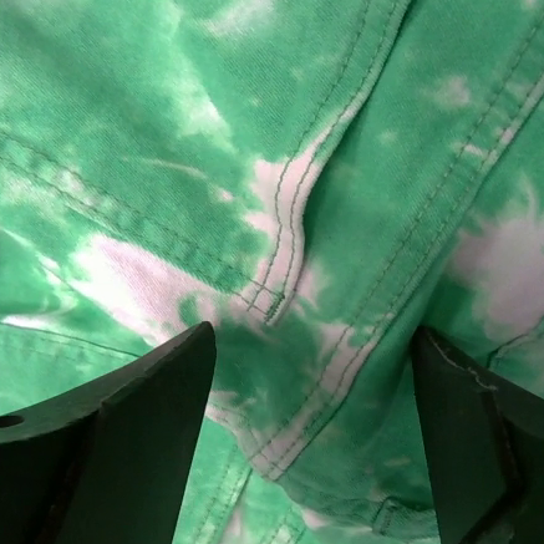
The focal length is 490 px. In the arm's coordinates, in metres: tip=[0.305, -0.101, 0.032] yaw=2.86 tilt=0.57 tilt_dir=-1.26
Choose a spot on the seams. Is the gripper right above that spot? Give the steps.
Seams: pixel (296, 227)
Going straight down, the gripper lands at: (312, 337)
Error right in the picture ~ -0.006 m
Error up in the picture ~ 0.034 m
Picture right, in the arm's axes = (cos(yaw), sin(yaw)) = (cos(2.86), sin(2.86)) = (-0.961, 0.278)
Picture up, in the arm's axes = (-sin(yaw), cos(yaw)) = (-0.278, -0.961)
Move = error right * picture right + error up * picture up = -0.006 * (-0.961, 0.278) + 0.034 * (-0.278, -0.961) = (-0.004, -0.034) m
Goal = tip + move = (0.305, -0.101) + (-0.004, -0.034) = (0.301, -0.135) m
Length of the move = sqrt((-0.004)**2 + (-0.034)**2) = 0.034 m
Lined up (within 0.02 m)? 0.034 >= 0.02, so no
